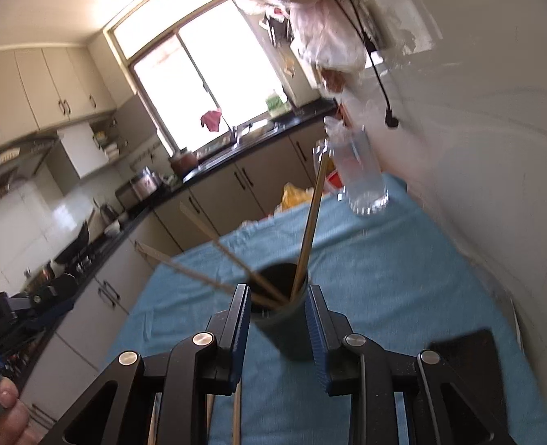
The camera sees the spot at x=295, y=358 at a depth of 25.8cm.
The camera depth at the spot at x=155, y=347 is 39.0cm.
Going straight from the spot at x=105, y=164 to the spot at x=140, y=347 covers 180.4cm.
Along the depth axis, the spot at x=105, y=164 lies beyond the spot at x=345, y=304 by 135.1cm.
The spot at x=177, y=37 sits 158.0cm from the camera.
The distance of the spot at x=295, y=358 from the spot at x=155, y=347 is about 29.1cm.
